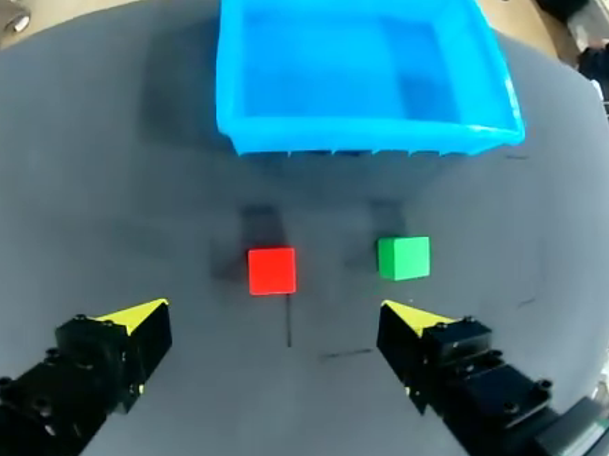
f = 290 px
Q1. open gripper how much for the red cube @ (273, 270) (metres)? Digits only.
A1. 0.030

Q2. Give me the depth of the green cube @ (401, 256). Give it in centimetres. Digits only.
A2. 18.5

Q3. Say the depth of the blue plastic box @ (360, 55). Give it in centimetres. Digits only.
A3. 23.1

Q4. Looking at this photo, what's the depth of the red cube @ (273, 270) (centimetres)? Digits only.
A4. 18.1

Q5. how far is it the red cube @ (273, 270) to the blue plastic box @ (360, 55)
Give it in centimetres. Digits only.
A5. 19.8

